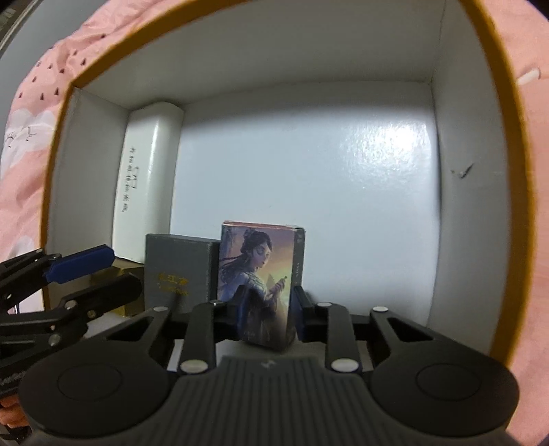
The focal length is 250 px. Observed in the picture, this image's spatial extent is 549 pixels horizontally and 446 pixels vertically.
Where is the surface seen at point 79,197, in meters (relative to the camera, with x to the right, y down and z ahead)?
(-0.170, -0.031, 0.181)

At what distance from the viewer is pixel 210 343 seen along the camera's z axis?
6.8cm

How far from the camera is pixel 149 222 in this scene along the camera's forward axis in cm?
21.5

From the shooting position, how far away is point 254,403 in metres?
0.046

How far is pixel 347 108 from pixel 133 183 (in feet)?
0.663

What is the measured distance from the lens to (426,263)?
0.154 metres

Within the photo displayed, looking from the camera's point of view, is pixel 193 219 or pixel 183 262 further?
pixel 193 219

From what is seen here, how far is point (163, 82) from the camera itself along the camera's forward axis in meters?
0.178

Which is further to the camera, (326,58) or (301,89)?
(301,89)

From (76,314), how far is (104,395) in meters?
0.079

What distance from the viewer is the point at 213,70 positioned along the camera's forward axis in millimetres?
166

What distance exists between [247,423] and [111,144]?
0.846 feet

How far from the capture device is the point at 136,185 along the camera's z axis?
219 mm

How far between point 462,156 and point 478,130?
0.091 feet

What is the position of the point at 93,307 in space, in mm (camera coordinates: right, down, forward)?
(-94, 40, 109)

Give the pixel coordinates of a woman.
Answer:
(262, 277)

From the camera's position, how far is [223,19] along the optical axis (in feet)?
0.357

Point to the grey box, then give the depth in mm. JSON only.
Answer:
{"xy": [179, 271], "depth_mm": 193}
